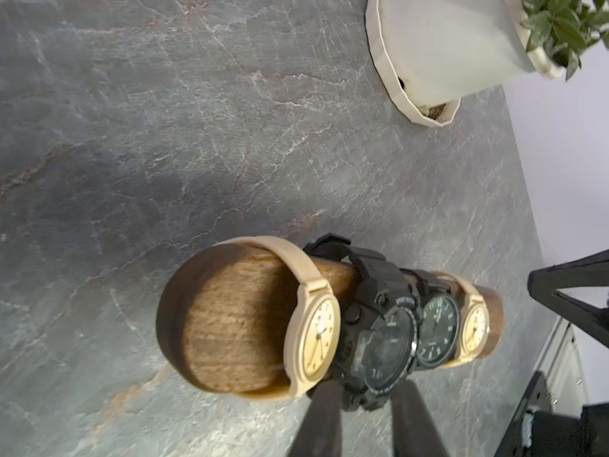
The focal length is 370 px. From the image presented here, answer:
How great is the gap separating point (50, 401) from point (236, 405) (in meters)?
0.087

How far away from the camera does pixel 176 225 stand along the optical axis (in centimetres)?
21.6

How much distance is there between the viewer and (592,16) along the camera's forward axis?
24.8 centimetres

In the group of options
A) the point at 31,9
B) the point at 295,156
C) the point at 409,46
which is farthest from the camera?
the point at 409,46

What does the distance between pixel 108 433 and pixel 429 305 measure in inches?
6.16

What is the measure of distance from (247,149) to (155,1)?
0.310 ft

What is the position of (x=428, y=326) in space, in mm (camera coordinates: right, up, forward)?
(62, -45, 179)

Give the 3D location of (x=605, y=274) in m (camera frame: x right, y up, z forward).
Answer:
(0.174, -0.025, 0.192)

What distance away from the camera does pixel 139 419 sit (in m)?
0.196

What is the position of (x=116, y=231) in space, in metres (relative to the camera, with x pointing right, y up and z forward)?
(-0.090, 0.000, 0.198)

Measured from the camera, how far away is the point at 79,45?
0.639ft

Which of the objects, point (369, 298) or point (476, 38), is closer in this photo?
point (369, 298)

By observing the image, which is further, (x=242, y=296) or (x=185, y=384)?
(x=185, y=384)

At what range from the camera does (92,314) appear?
18.8 cm

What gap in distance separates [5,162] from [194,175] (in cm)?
8.0

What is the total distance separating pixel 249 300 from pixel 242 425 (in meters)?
0.126

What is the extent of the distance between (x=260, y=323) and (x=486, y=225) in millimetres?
433

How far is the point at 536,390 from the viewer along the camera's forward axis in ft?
1.631

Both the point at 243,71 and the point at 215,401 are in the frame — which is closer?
the point at 215,401

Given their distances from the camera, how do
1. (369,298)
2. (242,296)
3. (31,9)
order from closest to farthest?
(242,296)
(369,298)
(31,9)

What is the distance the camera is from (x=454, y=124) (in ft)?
1.488

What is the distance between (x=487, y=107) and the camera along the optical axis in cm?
53.9

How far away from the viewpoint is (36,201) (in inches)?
7.06
